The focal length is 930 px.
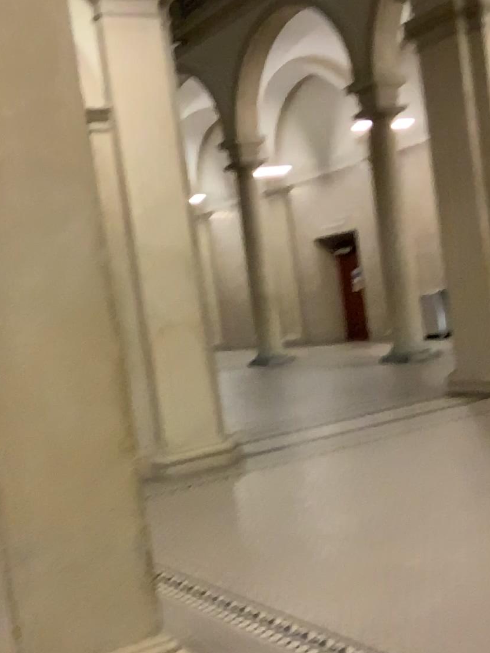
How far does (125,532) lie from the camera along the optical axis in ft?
10.8

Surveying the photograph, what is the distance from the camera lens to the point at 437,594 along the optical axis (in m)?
4.05

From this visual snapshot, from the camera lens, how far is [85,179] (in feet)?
10.8

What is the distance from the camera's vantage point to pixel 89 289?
10.7ft

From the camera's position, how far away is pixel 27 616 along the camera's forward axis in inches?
124

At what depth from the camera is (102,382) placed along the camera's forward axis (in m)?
3.28

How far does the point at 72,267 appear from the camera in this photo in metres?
3.24

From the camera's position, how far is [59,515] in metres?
3.17

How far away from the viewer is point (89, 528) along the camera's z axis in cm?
323
